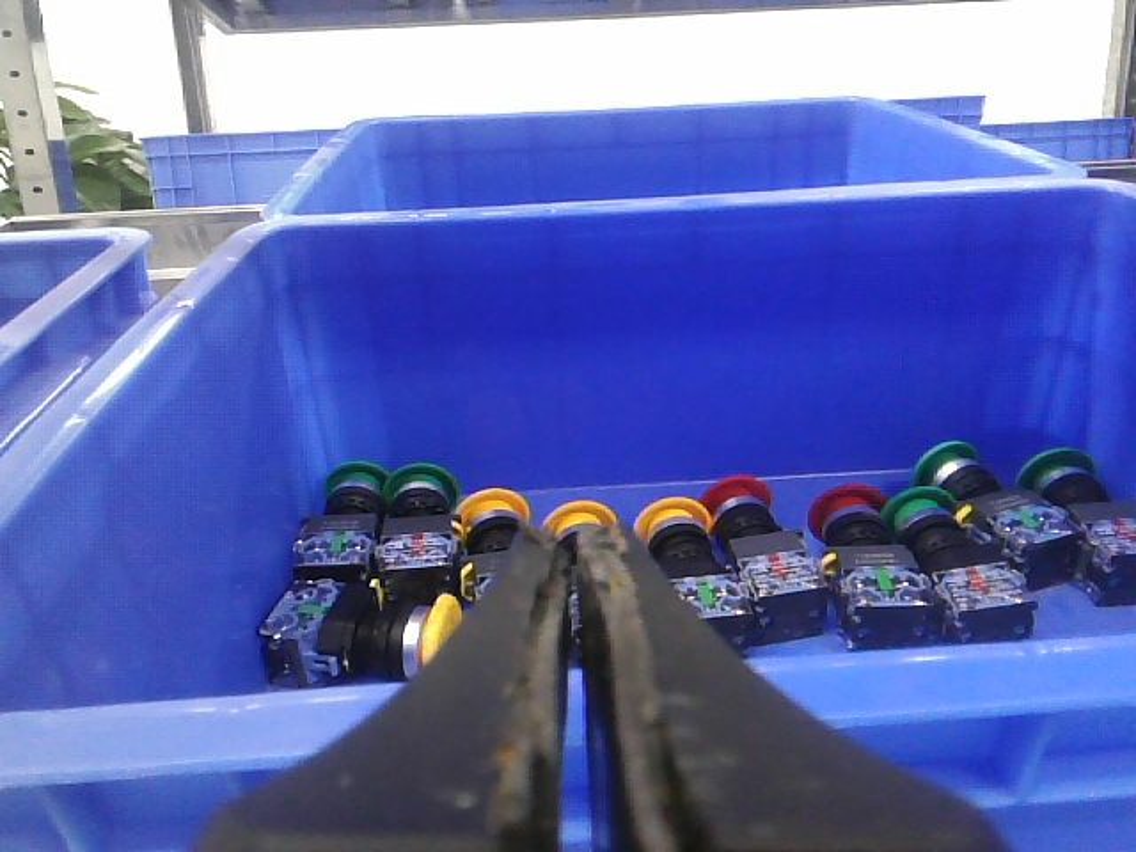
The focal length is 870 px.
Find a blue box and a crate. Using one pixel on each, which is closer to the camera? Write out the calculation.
Blue box: at (625, 354), depth ≈ 44.8 cm
Crate: at (467, 160), depth ≈ 69.5 cm
Depths: 44.8 < 69.5
Closer: blue box
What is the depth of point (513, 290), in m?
0.43
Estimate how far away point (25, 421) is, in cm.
28.6
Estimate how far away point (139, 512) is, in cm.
26.0
